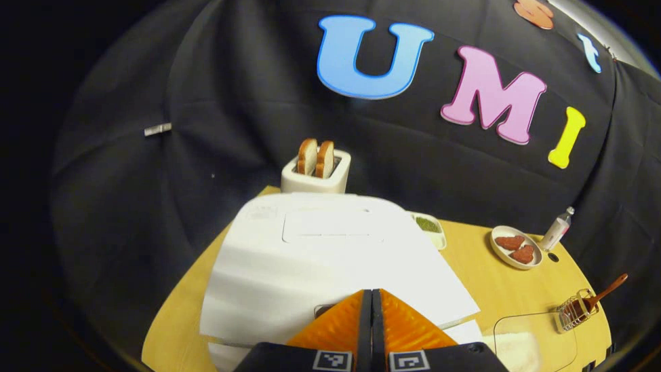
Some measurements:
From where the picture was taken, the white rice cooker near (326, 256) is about 19 cm away.
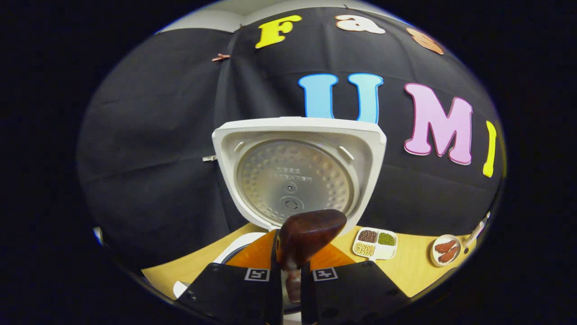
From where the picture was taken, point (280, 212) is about 25 cm away.
